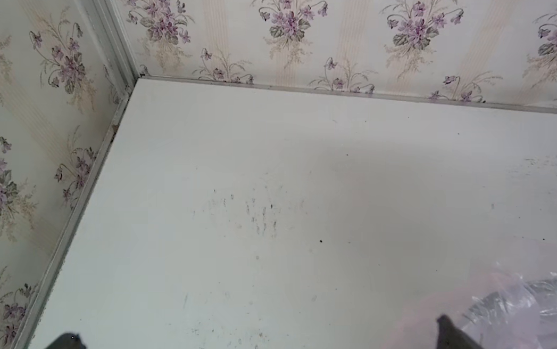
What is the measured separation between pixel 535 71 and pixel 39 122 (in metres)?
0.81

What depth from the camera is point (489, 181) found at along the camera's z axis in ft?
1.91

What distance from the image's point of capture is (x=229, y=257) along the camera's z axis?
20.40 inches

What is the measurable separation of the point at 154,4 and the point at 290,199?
15.23 inches

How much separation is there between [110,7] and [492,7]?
62.0 centimetres

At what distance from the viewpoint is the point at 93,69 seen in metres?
0.62

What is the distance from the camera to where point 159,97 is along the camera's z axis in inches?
26.08

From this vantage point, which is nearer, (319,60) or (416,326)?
(416,326)

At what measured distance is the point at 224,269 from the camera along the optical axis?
20.04 inches

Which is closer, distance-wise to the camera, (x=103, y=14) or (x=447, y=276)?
(x=447, y=276)

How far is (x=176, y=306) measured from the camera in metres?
0.48

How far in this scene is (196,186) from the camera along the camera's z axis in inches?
22.51

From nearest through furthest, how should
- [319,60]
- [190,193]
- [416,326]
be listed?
1. [416,326]
2. [190,193]
3. [319,60]

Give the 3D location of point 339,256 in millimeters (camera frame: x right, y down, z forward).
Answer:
(85, 106, 522)

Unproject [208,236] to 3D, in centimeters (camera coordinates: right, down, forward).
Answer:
(-10.6, 8.4, 53.3)

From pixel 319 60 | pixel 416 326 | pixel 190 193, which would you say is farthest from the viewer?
pixel 319 60

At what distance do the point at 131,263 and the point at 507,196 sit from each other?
569mm

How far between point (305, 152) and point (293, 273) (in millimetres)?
191

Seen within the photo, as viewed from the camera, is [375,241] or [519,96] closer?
[375,241]

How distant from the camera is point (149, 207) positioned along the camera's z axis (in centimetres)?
55.2

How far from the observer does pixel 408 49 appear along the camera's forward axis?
620 millimetres

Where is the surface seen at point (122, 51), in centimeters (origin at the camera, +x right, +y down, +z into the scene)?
(-29.9, -21.9, 65.5)

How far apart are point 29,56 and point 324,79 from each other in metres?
0.48
